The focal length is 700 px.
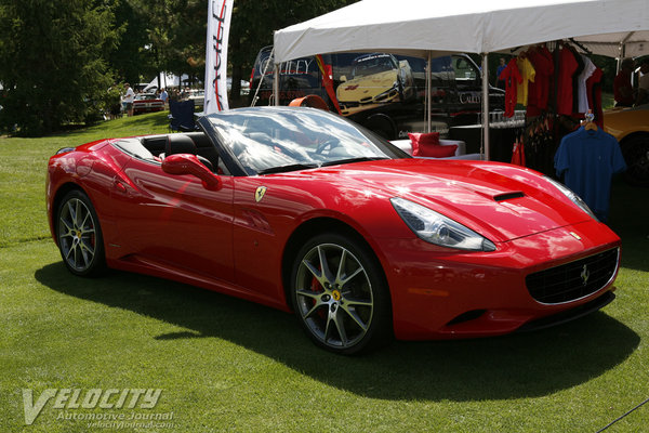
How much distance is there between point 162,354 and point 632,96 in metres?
11.0

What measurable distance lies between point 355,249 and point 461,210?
56cm

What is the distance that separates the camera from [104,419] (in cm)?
301

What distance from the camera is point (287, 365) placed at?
3.56 meters

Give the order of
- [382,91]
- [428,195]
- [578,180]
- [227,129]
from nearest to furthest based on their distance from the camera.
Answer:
[428,195], [227,129], [578,180], [382,91]

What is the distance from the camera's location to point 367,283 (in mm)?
3531

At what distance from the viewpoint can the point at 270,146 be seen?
14.5ft

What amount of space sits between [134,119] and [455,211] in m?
30.7

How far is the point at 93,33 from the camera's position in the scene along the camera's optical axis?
30.4 m

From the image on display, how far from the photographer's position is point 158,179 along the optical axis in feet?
15.3

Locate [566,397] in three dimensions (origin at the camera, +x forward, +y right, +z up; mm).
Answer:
(3055, 1058, -793)

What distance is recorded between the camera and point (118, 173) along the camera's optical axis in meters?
4.99

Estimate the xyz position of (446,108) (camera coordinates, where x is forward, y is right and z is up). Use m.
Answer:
(13.09, 2.28, 2.02)

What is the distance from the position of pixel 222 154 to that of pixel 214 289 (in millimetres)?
846

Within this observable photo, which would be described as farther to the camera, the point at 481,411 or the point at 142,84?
the point at 142,84

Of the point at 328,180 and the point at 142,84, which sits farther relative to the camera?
the point at 142,84

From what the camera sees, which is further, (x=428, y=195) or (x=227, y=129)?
(x=227, y=129)

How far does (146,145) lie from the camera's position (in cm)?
546

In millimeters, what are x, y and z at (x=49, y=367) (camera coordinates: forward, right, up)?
(3615, -1426, -782)

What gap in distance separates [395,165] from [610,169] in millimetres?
3216

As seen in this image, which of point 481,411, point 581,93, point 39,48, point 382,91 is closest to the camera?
point 481,411

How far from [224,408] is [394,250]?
106 centimetres

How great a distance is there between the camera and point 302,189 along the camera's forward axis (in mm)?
3799
